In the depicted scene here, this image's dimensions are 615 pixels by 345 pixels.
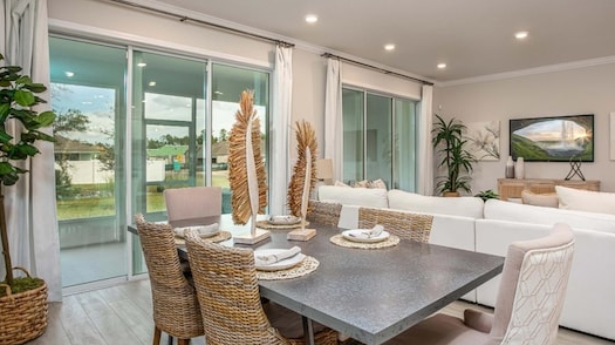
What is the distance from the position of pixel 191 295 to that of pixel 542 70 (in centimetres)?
661

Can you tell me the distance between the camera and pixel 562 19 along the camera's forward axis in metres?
4.03

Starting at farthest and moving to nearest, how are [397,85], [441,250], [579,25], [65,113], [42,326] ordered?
[397,85] > [579,25] > [65,113] > [42,326] > [441,250]

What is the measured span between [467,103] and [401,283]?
666cm

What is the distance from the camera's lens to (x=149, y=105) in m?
3.95

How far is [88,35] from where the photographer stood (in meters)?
3.53

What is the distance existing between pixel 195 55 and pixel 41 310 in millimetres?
2716

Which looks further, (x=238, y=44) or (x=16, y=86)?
(x=238, y=44)

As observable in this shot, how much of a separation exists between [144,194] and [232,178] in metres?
2.38

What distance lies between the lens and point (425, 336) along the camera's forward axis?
59.3 inches

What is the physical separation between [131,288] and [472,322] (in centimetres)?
314

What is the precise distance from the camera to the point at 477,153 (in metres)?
7.07

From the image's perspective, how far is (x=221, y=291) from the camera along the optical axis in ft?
4.51

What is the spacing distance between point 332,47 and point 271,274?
14.2 feet

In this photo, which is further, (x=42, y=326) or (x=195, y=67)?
(x=195, y=67)

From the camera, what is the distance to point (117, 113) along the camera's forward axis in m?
3.78

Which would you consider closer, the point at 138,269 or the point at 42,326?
the point at 42,326

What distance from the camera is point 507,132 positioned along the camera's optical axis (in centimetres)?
671

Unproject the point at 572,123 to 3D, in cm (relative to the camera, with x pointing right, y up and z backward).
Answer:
(423, 78, -595)

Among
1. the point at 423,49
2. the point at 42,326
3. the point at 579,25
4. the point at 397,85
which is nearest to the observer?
the point at 42,326

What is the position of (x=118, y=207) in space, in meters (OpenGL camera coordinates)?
(-1.82, -0.34, -3.82)

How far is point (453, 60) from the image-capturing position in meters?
5.82

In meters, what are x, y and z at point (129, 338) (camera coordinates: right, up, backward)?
(-1.19, -1.12, -2.65)
